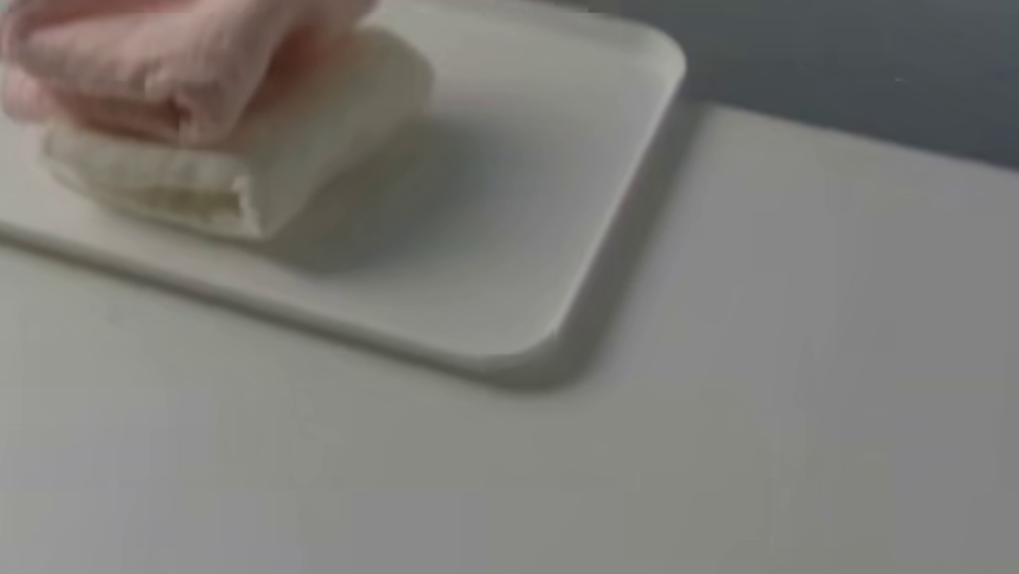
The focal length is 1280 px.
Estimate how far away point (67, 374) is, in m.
0.51
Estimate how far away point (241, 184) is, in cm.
52.7
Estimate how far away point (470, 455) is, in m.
0.49
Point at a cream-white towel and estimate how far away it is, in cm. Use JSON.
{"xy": [241, 188], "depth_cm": 52.8}
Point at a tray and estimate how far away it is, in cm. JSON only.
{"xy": [450, 252], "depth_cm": 56.4}
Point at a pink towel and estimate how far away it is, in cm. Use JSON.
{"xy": [156, 41], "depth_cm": 50.9}
